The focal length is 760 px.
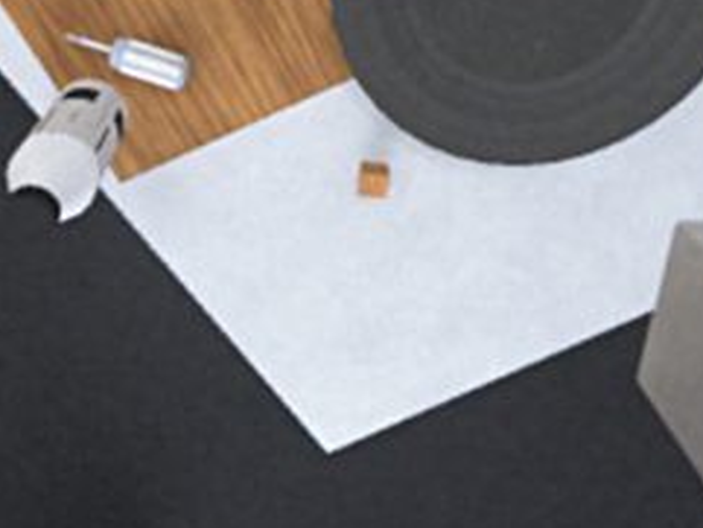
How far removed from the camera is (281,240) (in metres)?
0.578

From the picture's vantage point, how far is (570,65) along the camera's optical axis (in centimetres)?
50.6

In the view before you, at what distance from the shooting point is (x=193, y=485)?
1744mm

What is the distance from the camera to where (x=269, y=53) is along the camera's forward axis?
492 mm

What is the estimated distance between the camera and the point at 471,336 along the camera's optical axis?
0.640 metres

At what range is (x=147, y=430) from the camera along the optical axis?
1644mm

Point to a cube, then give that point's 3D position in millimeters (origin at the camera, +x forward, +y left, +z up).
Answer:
[374,179], at (530, -16, 59)

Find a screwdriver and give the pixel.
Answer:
[141, 59]

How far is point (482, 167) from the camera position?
55.1 centimetres
